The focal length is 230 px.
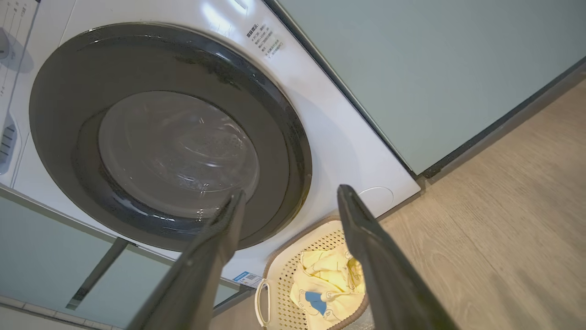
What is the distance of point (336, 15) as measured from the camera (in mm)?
307

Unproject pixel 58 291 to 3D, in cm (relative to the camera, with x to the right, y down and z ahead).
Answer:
(-71.2, 38.3, 64.2)

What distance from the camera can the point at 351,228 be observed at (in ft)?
0.265

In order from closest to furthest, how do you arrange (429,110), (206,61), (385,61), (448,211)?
(206,61), (385,61), (429,110), (448,211)

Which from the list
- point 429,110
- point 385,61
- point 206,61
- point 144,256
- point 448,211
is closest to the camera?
point 206,61

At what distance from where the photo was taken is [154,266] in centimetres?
61.0

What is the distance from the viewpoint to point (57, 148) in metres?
0.372

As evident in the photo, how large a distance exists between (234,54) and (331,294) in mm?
478

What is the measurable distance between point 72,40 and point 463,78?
1.990 ft

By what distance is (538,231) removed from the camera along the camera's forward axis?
366 millimetres

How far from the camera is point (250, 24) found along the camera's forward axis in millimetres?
300

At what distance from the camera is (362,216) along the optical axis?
8.1 centimetres

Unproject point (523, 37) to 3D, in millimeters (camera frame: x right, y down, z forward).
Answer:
(394, -219, 350)

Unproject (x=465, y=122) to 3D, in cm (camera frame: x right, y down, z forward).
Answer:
(34.7, -8.8, 43.5)

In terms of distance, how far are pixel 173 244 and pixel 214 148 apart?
262 mm

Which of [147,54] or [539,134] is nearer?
[147,54]

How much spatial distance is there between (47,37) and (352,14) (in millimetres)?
419

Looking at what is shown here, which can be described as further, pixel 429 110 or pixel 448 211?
pixel 448 211

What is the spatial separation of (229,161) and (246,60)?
0.218 meters

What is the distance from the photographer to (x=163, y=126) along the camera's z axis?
15.64 inches

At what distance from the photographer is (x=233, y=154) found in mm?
447

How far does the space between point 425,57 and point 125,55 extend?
1.465ft

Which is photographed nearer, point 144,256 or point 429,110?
point 429,110
